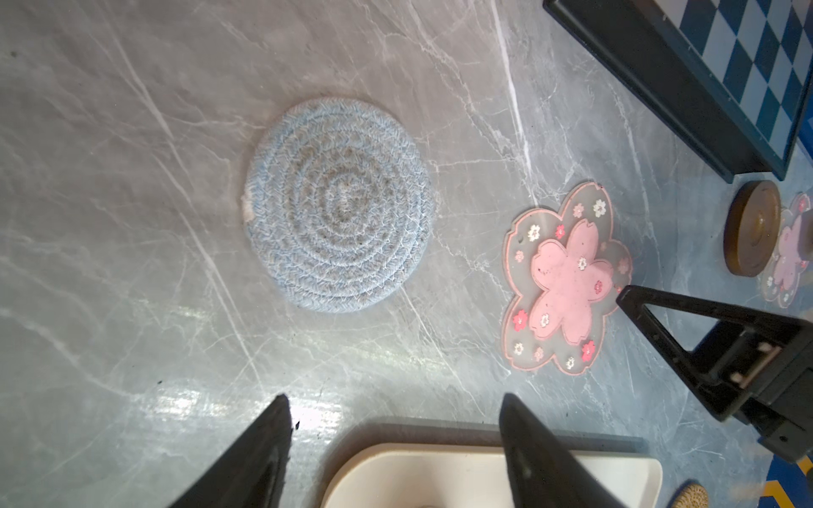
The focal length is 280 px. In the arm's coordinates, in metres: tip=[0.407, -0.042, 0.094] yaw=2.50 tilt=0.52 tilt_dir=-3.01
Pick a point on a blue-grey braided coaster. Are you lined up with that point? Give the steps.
Blue-grey braided coaster: at (337, 200)
Going straight down, the gripper lands at: (341, 327)
Error right in the picture ≈ -0.002 m
Error up in the picture ≈ 0.068 m
Picture right, in the arm's axes = (cos(yaw), sin(yaw)) = (cos(2.50), sin(2.50)) = (-0.801, 0.598)
Picture up, in the arm's axes = (-sin(yaw), cos(yaw)) = (-0.598, -0.801)
Move = error right * picture right + error up * picture up = -0.002 * (-0.801, 0.598) + 0.068 * (-0.598, -0.801) = (-0.039, -0.056) m
Goal = tip + move = (0.407, -0.042) + (-0.039, -0.056) = (0.368, -0.098) m
Length of the move = sqrt((-0.039)^2 + (-0.056)^2) = 0.068 m
Lined up (within 0.02 m)? 0.068 >= 0.02, so no
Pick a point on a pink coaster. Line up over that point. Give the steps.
Pink coaster: at (568, 269)
Going straight down, the gripper lands at: (341, 327)
Error right in the picture ≈ 0.189 m
Error up in the picture ≈ 0.019 m
Picture right, in the arm's axes = (cos(yaw), sin(yaw)) = (cos(2.50), sin(2.50)) = (-0.801, 0.598)
Picture up, in the arm's axes = (-sin(yaw), cos(yaw)) = (-0.598, -0.801)
Move = error right * picture right + error up * picture up = 0.189 * (-0.801, 0.598) + 0.019 * (-0.598, -0.801) = (-0.163, 0.098) m
Goal = tip + move = (0.407, -0.042) + (-0.163, 0.098) = (0.244, 0.056) m
Length of the move = sqrt((-0.163)^2 + 0.098^2) = 0.190 m
Lined up to begin with (within 0.02 m)? 0.190 >= 0.02, so no
